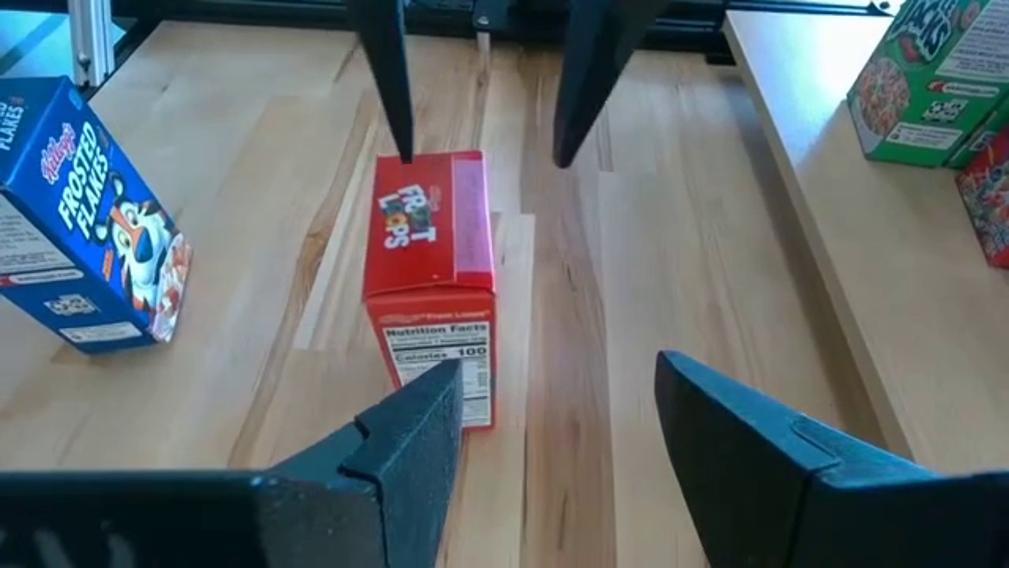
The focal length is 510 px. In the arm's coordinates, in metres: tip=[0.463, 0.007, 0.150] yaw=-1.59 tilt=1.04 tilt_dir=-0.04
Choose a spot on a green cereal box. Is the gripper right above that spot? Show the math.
Green cereal box: pixel (930, 87)
Spot straight below the gripper: (526, 539)
Error right in the picture: about 0.222 m
Error up in the picture: about 0.206 m
Picture right, in the arm's axes = (cos(yaw), sin(yaw)) = (cos(-1.59), sin(-1.59)) = (-0.019, -1.000)
Picture up, in the arm's axes = (-sin(yaw), cos(yaw)) = (1.000, -0.019)
Move = error right * picture right + error up * picture up = 0.222 * (-0.019, -1.000) + 0.206 * (1.000, -0.019) = (0.202, -0.226) m
Target = tip + move = (0.463, 0.007) + (0.202, -0.226) = (0.665, -0.219) m
Distance to move = sqrt(0.202^2 + (-0.226)^2) = 0.303 m
Lined up (within 0.02 m)? 0.303 >= 0.02, so no
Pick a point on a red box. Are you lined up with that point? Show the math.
Red box: pixel (982, 183)
Spot straight below the gripper: (526, 539)
Error right in the picture: about 0.258 m
Error up in the picture: about 0.171 m
Picture right, in the arm's axes = (cos(yaw), sin(yaw)) = (cos(-1.59), sin(-1.59)) = (-0.019, -1.000)
Picture up, in the arm's axes = (-sin(yaw), cos(yaw)) = (1.000, -0.019)
Move = error right * picture right + error up * picture up = 0.258 * (-0.019, -1.000) + 0.171 * (1.000, -0.019) = (0.166, -0.261) m
Target = tip + move = (0.463, 0.007) + (0.166, -0.261) = (0.629, -0.254) m
Distance to move = sqrt(0.166^2 + (-0.261)^2) = 0.309 m
Lined up (within 0.02 m)? 0.309 >= 0.02, so no
